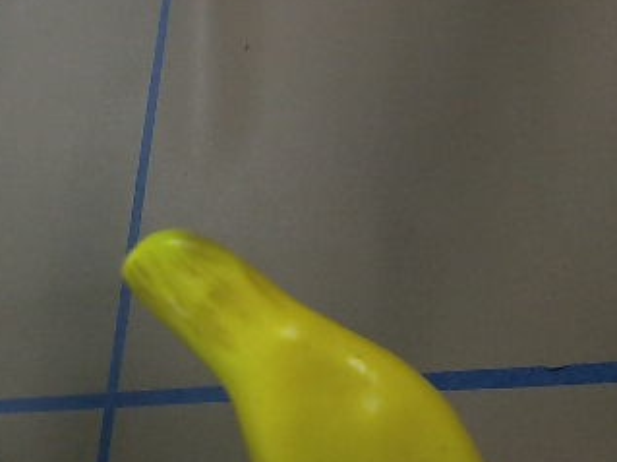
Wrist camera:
Input: How far is point 95,242 from point 117,211? (in centimeters) Answer in JSON.
Output: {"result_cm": 2.8}
Input: What's the distance from my viewpoint to point 530,279? (in centimeters) Answer in JSON.
Output: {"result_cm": 46.6}
Input: I want the depth gap: how far behind point 327,379 is point 95,242? (in centimeters) Answer in JSON.
Output: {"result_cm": 51.7}
Input: checking depth order, point 281,439 or point 608,379 nearer the camera? Answer in JSON.
Output: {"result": "point 281,439"}
